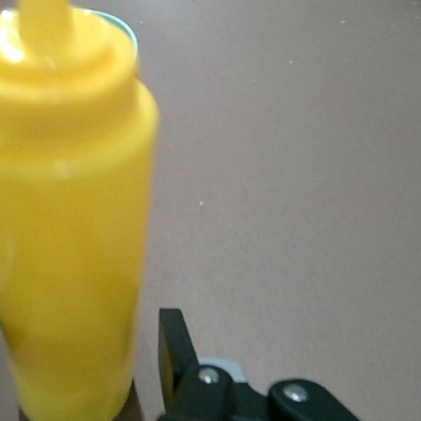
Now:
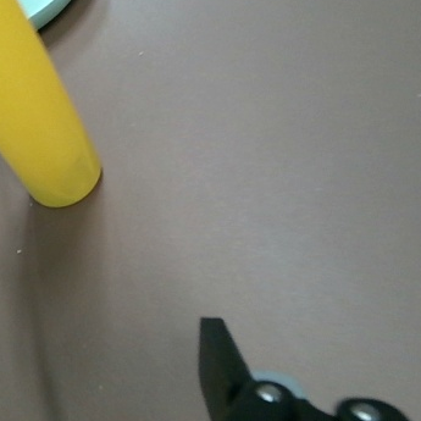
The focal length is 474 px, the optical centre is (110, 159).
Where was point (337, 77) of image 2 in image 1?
out of view
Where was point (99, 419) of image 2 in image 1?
out of view
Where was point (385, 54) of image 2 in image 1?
out of view
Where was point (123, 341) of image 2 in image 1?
out of view
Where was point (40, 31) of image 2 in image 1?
hidden
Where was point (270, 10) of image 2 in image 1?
[377, 172]
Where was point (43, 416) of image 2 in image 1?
out of view
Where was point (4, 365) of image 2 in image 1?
out of view
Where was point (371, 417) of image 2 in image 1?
on the gripper
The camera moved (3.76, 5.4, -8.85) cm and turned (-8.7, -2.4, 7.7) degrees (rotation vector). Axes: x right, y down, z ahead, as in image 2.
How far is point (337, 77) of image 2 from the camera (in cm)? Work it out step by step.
In image 1: out of view, so can't triangulate
Depth: about 27.2 cm
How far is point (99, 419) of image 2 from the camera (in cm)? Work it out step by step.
In image 1: out of view, so can't triangulate
Depth: about 19.8 cm
